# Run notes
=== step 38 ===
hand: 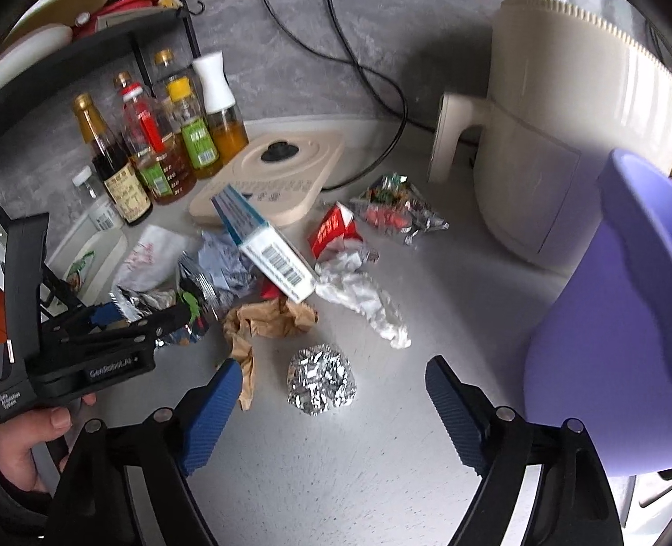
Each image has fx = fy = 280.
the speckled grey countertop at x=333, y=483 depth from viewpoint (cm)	14.2
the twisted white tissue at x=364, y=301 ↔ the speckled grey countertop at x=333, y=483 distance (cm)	12.8
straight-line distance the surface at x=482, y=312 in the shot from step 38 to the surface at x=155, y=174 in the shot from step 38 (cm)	46.6
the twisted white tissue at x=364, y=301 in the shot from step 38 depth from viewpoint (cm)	18.3
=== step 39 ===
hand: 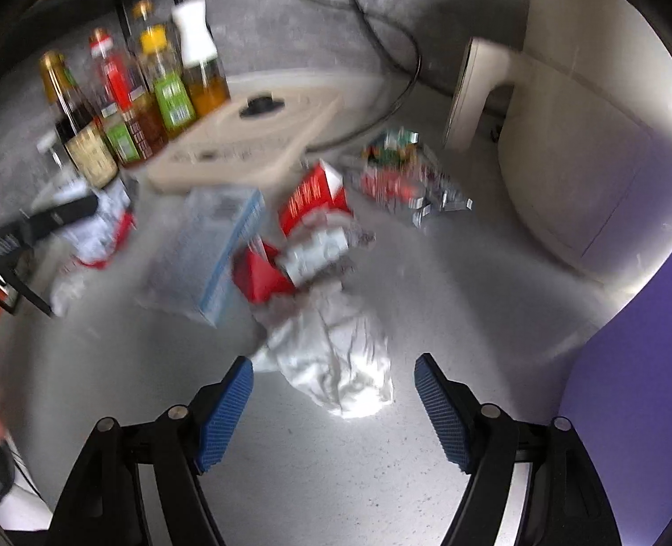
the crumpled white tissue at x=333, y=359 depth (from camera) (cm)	12.5
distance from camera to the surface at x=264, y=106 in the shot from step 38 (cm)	40.7
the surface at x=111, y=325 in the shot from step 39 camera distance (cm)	15.7
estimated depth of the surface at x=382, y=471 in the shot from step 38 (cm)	14.4
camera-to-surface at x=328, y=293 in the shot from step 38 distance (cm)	18.3
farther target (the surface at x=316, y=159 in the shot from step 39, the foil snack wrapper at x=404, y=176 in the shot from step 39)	surface at x=316, y=159 in the shot from step 39
